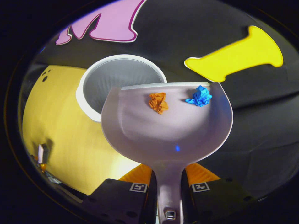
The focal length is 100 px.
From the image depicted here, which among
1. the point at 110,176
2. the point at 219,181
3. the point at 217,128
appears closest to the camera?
the point at 219,181

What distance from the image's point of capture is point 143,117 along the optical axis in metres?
0.17

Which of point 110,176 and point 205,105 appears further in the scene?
point 110,176

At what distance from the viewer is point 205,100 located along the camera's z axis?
149 millimetres

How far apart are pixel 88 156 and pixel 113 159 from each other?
0.410 ft

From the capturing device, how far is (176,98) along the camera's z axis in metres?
0.17

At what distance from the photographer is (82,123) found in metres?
0.37

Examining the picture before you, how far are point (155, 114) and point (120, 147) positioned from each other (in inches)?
3.30

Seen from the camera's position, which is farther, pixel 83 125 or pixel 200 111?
pixel 83 125

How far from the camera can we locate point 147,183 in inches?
2.87

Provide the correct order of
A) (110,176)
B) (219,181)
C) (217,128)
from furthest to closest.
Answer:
(110,176), (217,128), (219,181)

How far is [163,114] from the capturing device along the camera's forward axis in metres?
0.17

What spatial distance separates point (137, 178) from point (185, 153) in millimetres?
85

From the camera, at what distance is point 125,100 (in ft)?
0.61

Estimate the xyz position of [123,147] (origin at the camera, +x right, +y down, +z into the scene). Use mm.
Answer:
(-40, 57, 135)

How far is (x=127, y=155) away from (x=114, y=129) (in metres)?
0.06

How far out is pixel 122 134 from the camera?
0.16 meters

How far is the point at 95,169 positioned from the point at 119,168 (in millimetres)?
127

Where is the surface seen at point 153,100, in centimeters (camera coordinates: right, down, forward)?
(0.7, -2.3, 17.1)

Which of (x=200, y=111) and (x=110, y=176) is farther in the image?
(x=110, y=176)

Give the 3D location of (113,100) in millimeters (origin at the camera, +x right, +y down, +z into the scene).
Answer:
(-68, -24, 180)

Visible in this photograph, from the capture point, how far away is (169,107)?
0.17 m

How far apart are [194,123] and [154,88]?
0.323ft
